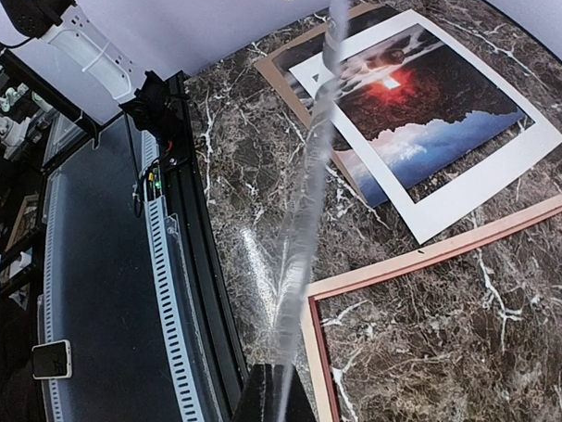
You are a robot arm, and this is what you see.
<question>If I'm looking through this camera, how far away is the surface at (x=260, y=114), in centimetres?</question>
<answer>55.9 centimetres</answer>
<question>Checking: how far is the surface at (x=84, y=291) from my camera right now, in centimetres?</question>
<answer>54.7 centimetres</answer>
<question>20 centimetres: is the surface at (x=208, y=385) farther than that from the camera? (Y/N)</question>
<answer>Y</answer>
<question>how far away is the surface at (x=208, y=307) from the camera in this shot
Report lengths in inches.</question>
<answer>17.3 inches</answer>
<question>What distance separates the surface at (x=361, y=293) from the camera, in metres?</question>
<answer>0.379 metres</answer>
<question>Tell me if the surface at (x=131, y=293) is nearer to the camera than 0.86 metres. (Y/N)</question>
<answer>Y</answer>
